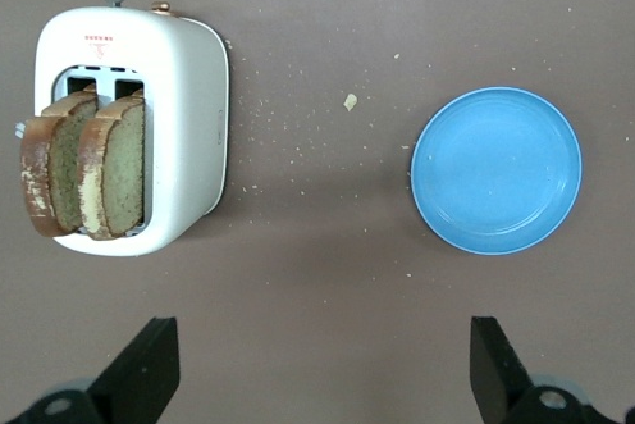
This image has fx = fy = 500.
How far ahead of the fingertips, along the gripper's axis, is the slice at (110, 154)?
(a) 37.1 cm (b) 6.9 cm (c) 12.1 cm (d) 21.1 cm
(d) 21.1 cm

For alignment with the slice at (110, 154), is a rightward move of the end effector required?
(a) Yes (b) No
(b) No

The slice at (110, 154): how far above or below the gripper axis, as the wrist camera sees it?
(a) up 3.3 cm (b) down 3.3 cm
(a) up 3.3 cm

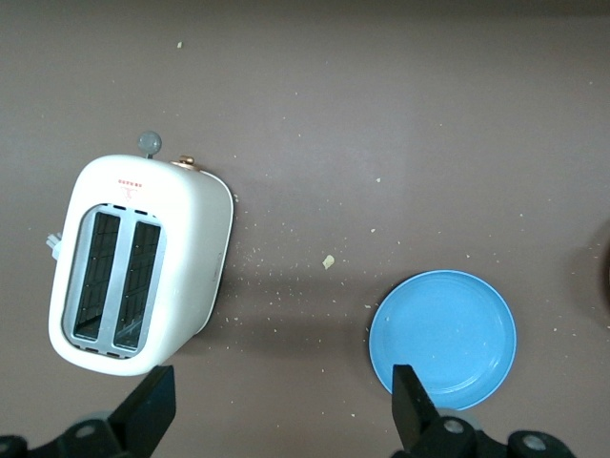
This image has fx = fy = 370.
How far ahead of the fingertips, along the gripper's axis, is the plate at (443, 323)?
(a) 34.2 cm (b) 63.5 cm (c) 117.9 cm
(a) 34.2 cm

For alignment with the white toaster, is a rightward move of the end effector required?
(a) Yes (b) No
(b) No

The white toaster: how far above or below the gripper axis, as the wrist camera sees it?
Up 1.9 cm.

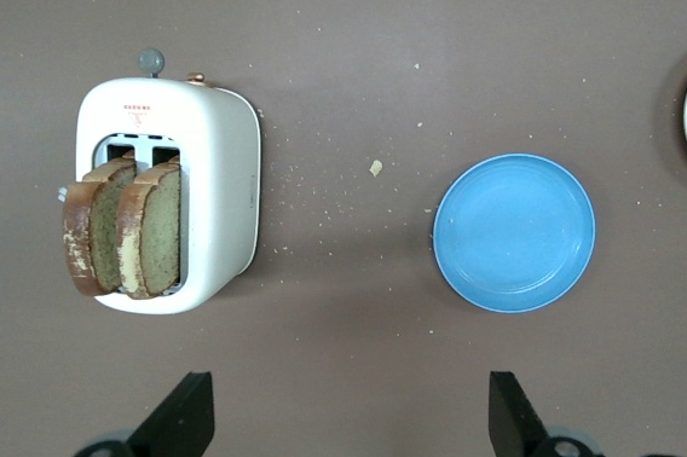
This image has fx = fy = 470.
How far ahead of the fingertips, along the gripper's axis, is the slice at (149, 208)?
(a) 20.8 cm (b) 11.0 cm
(a) 20.8 cm

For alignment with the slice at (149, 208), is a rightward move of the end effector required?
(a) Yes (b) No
(b) No

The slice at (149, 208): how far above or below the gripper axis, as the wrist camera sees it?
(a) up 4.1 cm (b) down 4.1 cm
(a) up 4.1 cm

